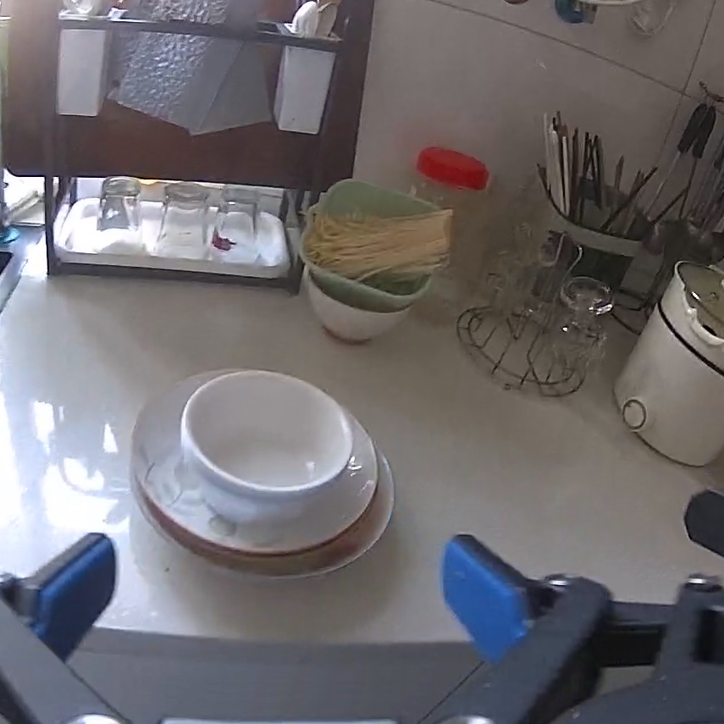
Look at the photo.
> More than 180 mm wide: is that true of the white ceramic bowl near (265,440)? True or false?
False.
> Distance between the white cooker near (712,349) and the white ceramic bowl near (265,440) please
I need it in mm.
473 mm.
